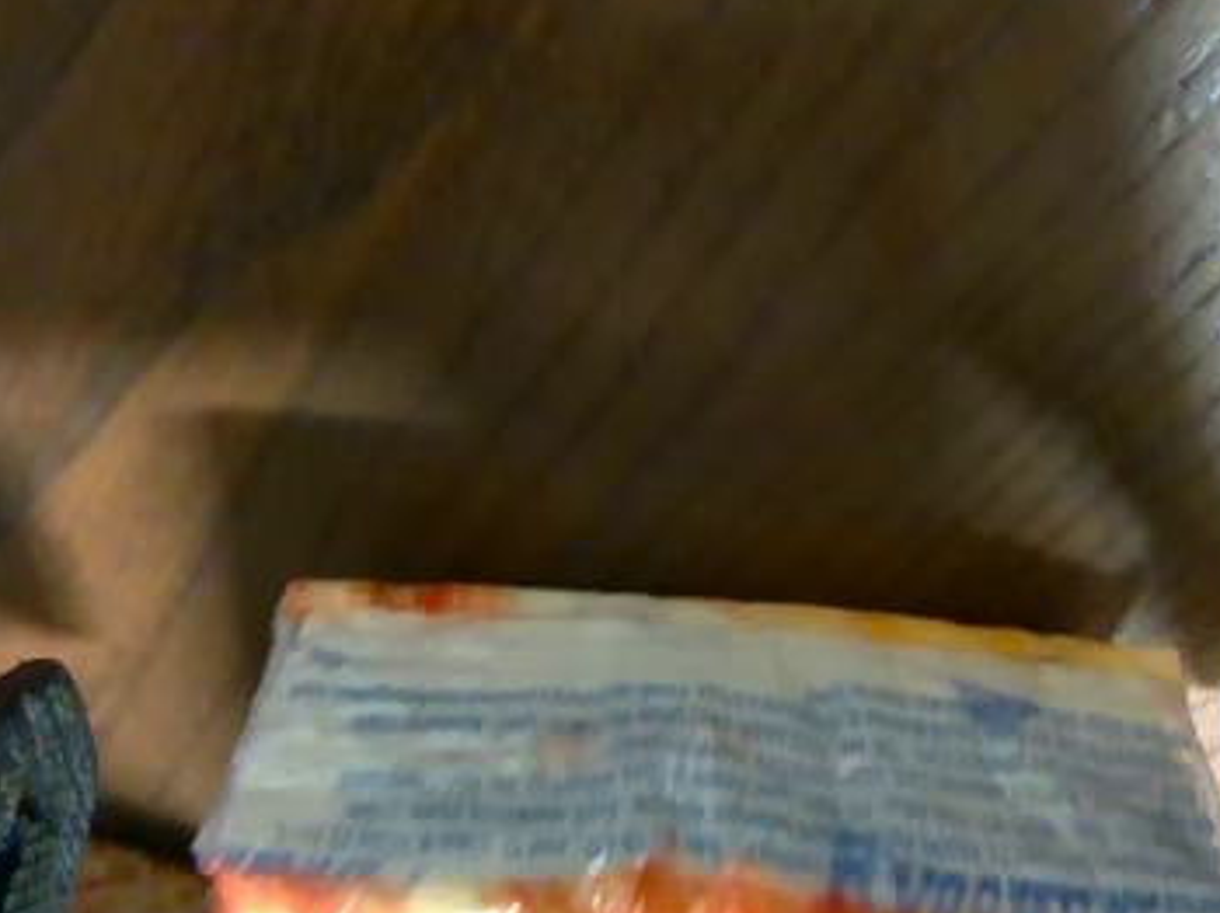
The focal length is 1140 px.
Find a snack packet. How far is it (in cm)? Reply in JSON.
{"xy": [559, 771], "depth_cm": 8.1}
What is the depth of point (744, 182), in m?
0.080
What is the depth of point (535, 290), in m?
0.086
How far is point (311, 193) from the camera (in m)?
0.083
